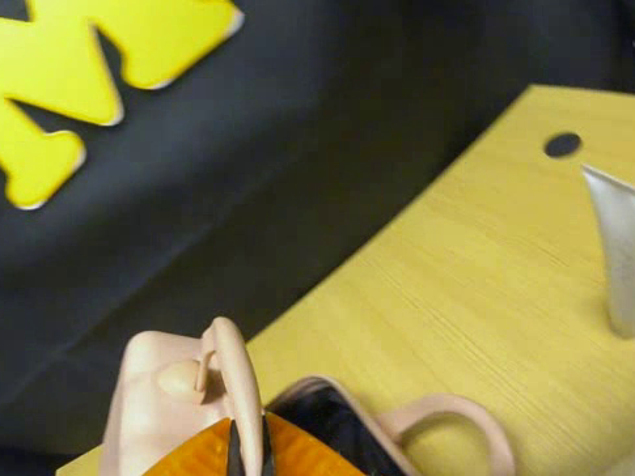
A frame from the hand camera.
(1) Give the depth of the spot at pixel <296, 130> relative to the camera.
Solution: The spot at pixel <296, 130> sits about 42.0 cm away.
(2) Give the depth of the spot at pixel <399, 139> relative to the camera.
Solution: The spot at pixel <399, 139> sits about 48.8 cm away.
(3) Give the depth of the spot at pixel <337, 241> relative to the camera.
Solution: The spot at pixel <337, 241> sits about 50.5 cm away.
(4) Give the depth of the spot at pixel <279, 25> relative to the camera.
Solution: The spot at pixel <279, 25> sits about 36.3 cm away.
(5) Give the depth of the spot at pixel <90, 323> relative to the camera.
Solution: The spot at pixel <90, 323> sits about 41.8 cm away.
